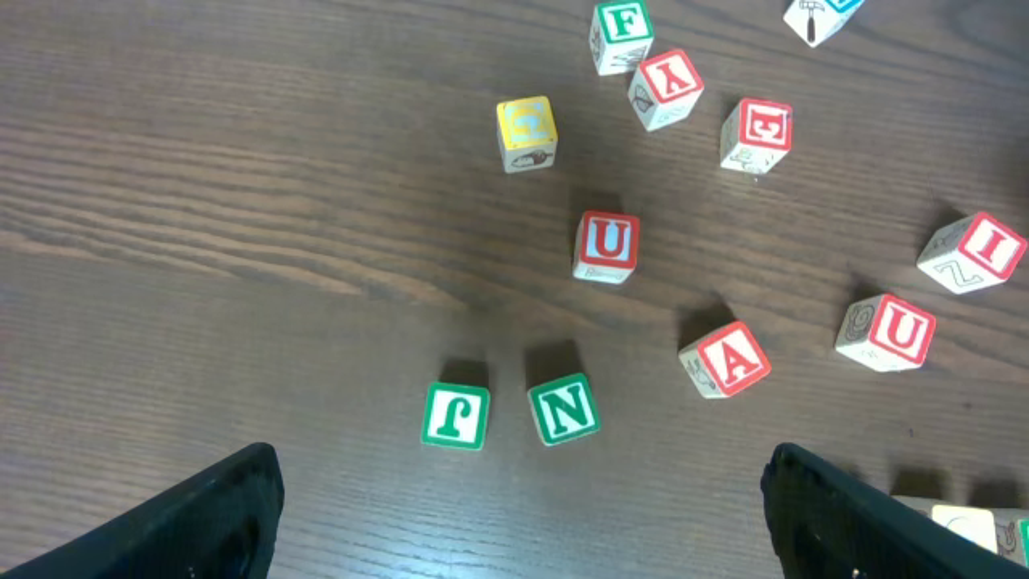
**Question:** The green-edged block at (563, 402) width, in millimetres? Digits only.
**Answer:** 30

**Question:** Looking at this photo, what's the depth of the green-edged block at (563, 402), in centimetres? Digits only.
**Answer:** 25.7

